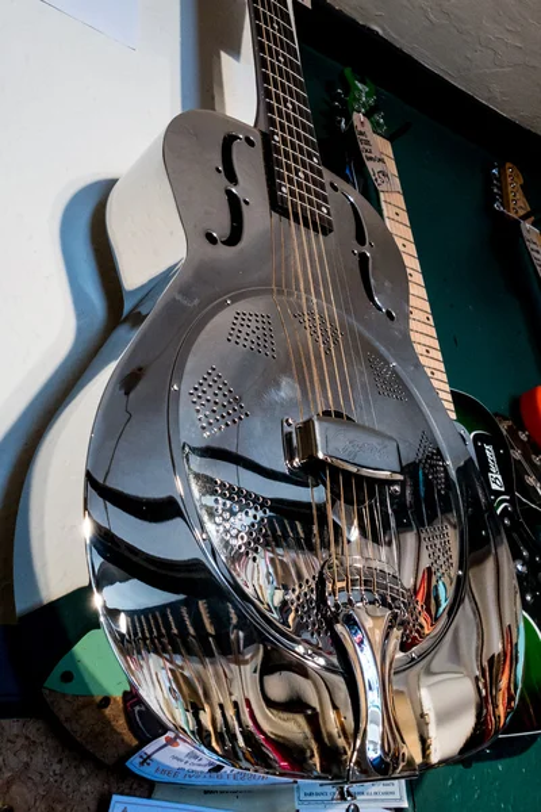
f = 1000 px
- The guitar neck near (415, 279) vs the surface at (467, 589): is the first one farther from the camera? Answer yes or no.
- Yes.
- Which lies at a shorter distance from the camera: the surface at (302, 444) or the surface at (177, 58)?
- The surface at (302, 444).
- So is the surface at (424, 623) further from the camera than 49 centimeters, would you say? Answer yes or no.
- Yes.
- how far the surface at (424, 623) from the guitar neck near (415, 279)
No need to be exact.
- 55 centimeters.
